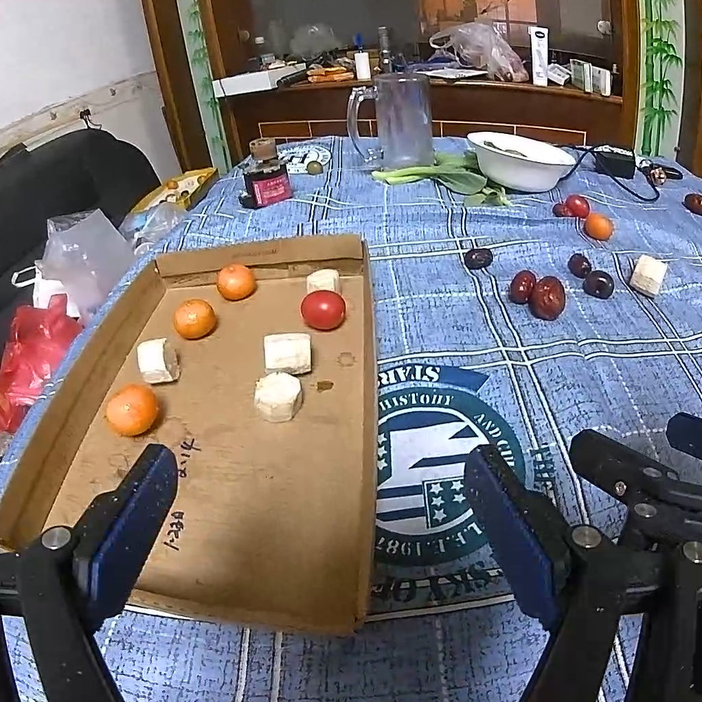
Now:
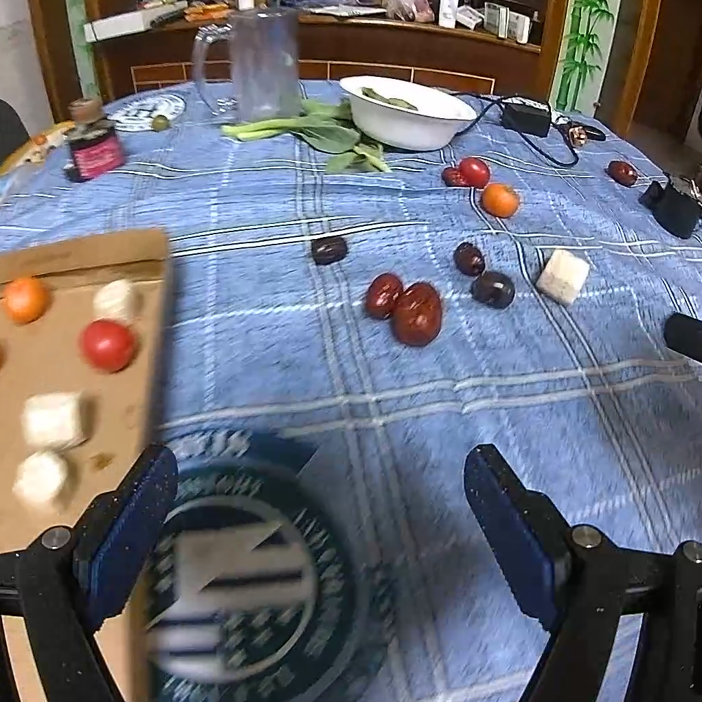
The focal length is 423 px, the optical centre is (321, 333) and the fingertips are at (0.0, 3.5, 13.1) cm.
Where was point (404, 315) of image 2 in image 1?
[540, 295]
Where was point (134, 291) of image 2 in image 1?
[337, 277]
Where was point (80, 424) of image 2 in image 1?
[310, 357]
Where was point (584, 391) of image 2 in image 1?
[669, 352]
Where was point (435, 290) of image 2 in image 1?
[559, 281]
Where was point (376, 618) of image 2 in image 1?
[540, 482]
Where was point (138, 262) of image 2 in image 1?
[335, 260]
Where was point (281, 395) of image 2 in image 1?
[458, 346]
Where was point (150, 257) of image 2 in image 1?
[346, 256]
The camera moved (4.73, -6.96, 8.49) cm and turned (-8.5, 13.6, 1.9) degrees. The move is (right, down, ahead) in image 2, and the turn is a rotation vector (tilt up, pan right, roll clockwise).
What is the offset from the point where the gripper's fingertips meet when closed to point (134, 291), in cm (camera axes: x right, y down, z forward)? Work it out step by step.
In image 1: (337, 277)
Lens distortion: too large to triangulate
Estimated depth ≈ 24.2 cm
Right of the camera ≈ -11.6 cm
Down from the camera ≈ -2.6 cm
Offset = (right, down, depth) − fingertips = (-11.6, -2.6, 24.2) − (0.0, 3.5, 13.1) = (-11.6, -6.1, 11.1) cm
Between the fingers? no
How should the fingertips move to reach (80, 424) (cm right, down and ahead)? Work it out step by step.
In image 1: (310, 357)
Lens distortion: too large to triangulate
Estimated depth ≈ 18.1 cm
Right of the camera ≈ -11.9 cm
Down from the camera ≈ 4.5 cm
Offset = (right, down, depth) − fingertips = (-11.9, 4.5, 18.1) − (0.0, 3.5, 13.1) = (-11.9, 1.0, 5.0) cm
Between the fingers? no
